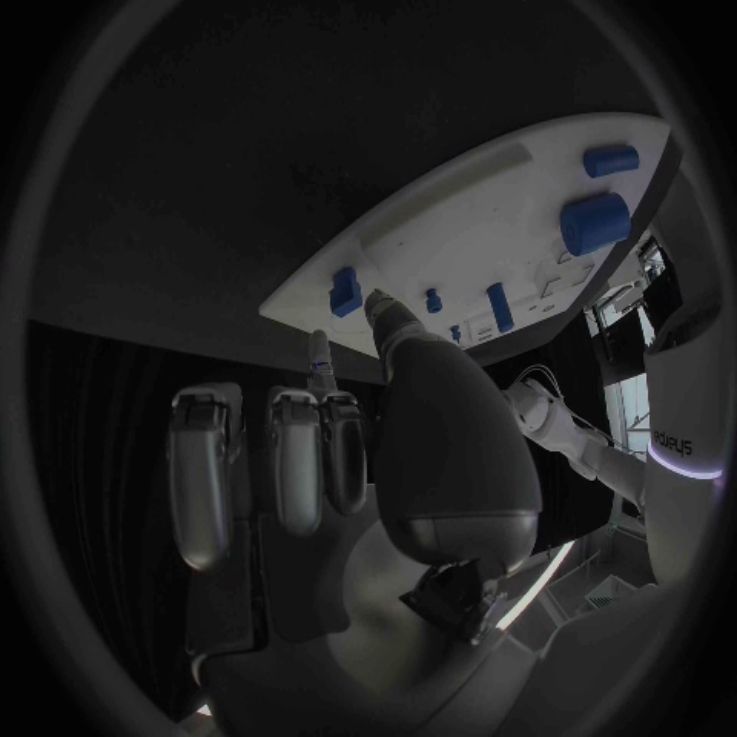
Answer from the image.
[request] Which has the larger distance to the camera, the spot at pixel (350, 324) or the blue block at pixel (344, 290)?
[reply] The spot at pixel (350, 324), it's more distant.
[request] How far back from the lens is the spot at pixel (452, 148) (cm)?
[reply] Close to 8.0 centimetres.
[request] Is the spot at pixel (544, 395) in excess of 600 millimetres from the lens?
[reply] no
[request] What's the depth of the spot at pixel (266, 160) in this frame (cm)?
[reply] 7.3 centimetres, roughly.
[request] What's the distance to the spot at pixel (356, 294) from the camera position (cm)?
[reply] Maybe 14.0 centimetres.
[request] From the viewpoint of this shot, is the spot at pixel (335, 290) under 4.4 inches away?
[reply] no
